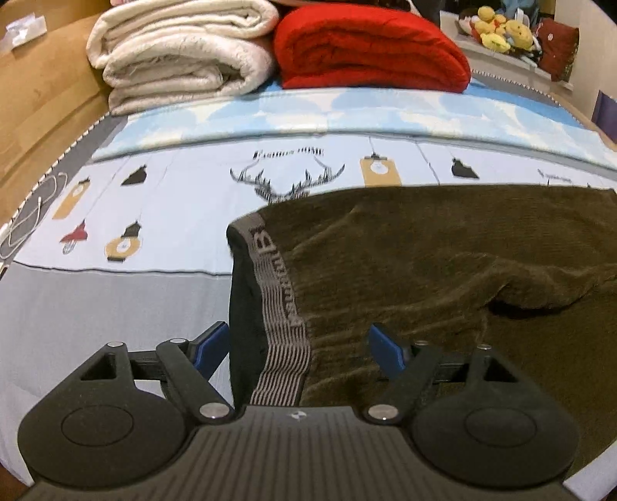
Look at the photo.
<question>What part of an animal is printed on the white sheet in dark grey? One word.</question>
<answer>Antlers</answer>
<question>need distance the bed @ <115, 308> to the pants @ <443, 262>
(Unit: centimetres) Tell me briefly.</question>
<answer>It comes to 39.8 cm.</answer>
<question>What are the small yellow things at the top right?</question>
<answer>They look like plush toys.</answer>
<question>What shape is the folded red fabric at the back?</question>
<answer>It is a thick, rounded bundle.</answer>
